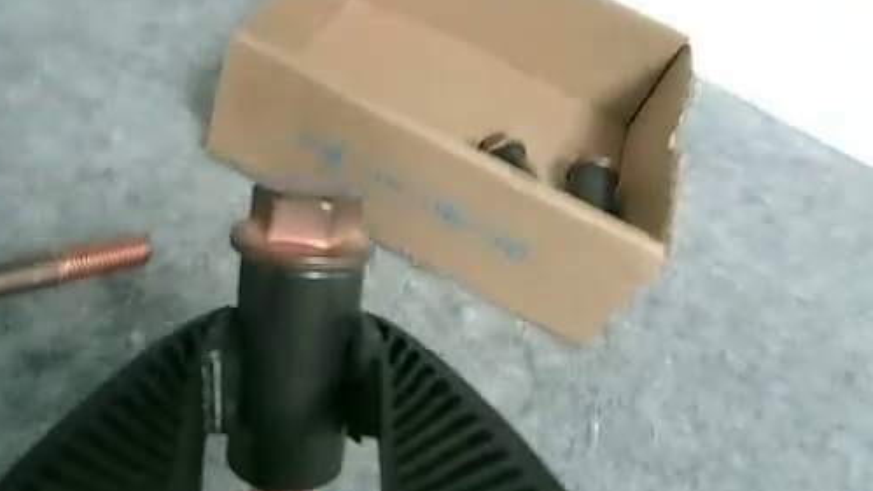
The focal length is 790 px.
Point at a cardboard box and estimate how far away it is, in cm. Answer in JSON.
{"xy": [420, 41], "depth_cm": 37.2}
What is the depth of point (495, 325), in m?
0.263
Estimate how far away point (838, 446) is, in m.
0.268
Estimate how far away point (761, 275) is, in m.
0.322
